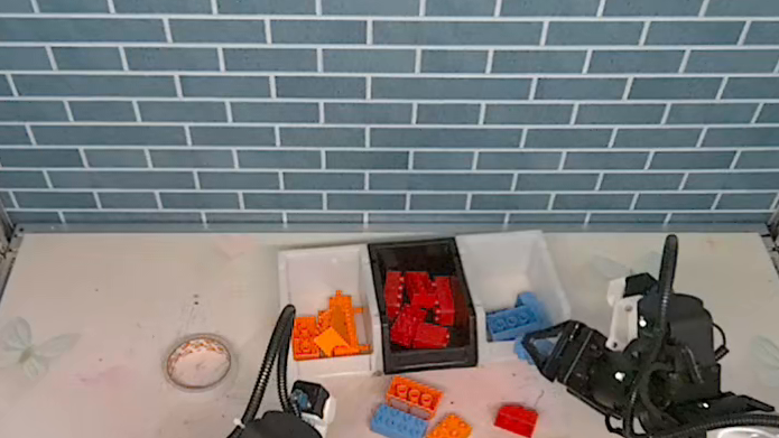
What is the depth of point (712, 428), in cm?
66.3
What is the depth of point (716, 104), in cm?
110.0
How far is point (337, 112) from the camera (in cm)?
111.2
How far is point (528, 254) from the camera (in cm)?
114.0
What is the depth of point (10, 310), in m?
1.144
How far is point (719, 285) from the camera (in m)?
1.188
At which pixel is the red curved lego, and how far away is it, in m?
(508, 417), 1.020 m
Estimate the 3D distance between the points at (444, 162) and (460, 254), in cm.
15.7
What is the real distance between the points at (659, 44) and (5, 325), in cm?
93.3
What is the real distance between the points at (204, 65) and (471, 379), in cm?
52.7
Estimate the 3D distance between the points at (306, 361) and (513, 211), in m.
0.426
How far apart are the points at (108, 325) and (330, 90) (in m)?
0.435
